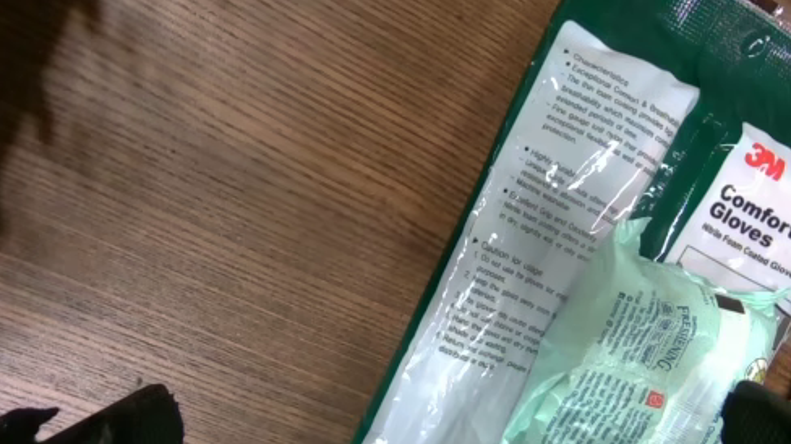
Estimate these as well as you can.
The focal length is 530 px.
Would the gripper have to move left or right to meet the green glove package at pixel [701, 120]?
Right.
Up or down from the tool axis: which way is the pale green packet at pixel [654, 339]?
Down.
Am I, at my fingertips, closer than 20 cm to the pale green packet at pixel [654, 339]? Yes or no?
Yes.
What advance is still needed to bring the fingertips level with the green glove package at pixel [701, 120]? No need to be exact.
~11 cm.
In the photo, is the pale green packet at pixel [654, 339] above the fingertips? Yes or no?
Yes.
